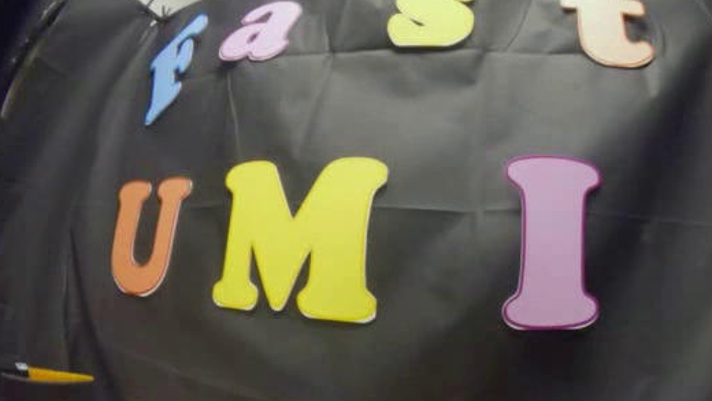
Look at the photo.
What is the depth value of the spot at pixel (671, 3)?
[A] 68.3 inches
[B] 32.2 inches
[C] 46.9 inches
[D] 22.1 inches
B

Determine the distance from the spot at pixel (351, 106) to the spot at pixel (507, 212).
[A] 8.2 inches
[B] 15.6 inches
B

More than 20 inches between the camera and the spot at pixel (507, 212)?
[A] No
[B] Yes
B

